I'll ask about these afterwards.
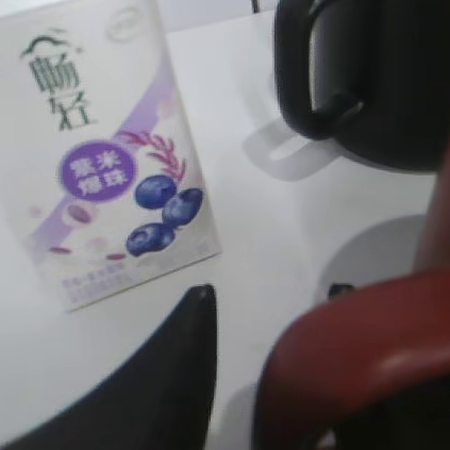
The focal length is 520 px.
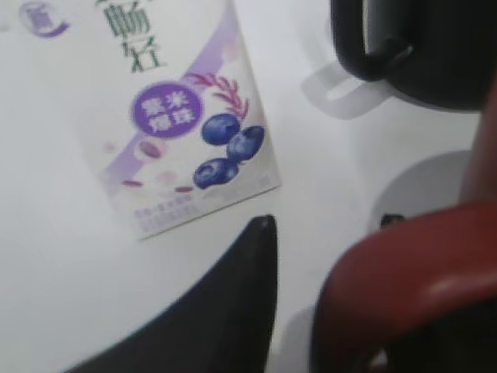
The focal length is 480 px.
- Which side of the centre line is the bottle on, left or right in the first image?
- Left.
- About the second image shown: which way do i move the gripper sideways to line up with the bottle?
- Left.
